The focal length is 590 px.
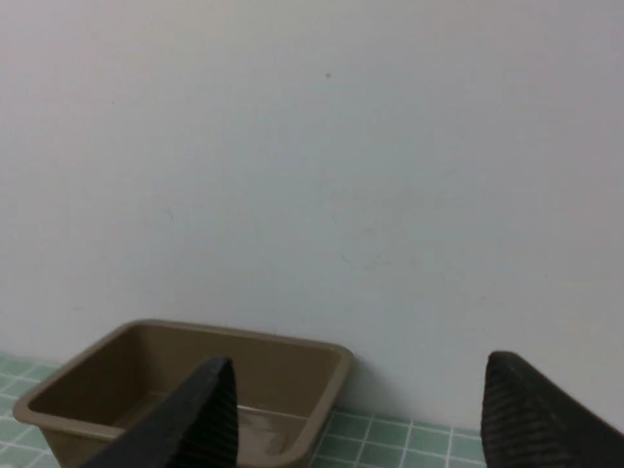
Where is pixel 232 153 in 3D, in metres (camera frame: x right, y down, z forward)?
(-0.090, -0.092, 0.677)

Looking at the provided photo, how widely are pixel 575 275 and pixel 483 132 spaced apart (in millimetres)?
180

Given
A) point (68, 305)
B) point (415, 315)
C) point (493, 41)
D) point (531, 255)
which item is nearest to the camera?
point (493, 41)

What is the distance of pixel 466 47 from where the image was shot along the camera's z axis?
56.5 cm

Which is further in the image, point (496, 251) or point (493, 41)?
point (496, 251)

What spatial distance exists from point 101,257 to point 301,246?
0.899 feet

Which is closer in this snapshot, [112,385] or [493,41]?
[493,41]

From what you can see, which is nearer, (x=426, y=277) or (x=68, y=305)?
(x=426, y=277)

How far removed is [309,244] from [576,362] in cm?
32.6

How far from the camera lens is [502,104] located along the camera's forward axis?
573 mm

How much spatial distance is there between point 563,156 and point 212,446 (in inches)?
21.82

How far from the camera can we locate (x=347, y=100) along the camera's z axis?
2.027 feet

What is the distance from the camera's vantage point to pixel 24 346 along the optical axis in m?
0.868

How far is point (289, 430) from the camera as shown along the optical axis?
0.697 m

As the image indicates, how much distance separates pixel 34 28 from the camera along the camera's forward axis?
27.54 inches

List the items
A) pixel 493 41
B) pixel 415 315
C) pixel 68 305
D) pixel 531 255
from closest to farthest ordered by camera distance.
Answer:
pixel 493 41
pixel 531 255
pixel 415 315
pixel 68 305

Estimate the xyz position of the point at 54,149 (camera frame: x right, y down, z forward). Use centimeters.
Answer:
(-31.4, -10.3, 74.6)

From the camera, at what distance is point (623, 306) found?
0.603 meters

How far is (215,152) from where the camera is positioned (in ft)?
2.241

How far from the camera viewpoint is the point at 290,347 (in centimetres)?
70.7

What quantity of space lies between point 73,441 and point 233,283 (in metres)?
0.246

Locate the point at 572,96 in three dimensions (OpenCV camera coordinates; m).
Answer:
(0.247, -0.131, 0.553)

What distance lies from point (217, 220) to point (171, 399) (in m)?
0.623
